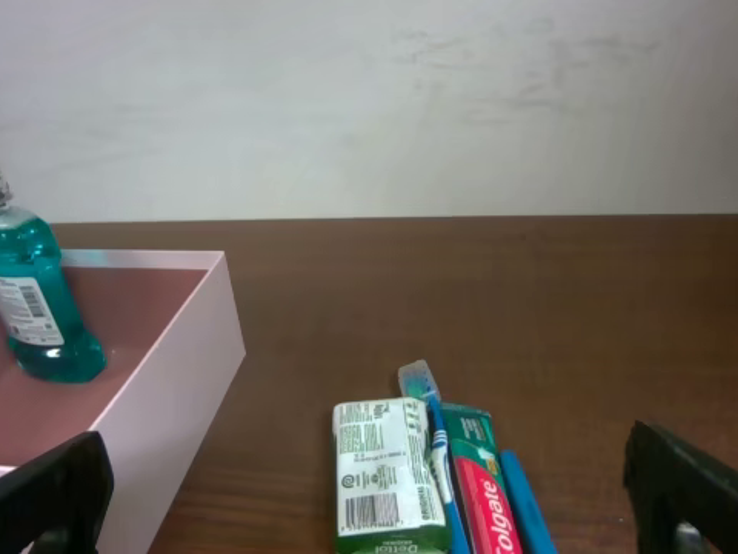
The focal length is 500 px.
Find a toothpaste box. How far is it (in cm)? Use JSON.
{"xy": [492, 528], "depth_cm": 24.2}
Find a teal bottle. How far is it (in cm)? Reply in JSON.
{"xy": [3, 239], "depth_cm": 31.3}
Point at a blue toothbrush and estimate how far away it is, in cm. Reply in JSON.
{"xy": [417, 382], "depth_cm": 34.5}
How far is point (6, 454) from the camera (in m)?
0.322
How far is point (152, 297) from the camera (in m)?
0.382
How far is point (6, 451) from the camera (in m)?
0.324
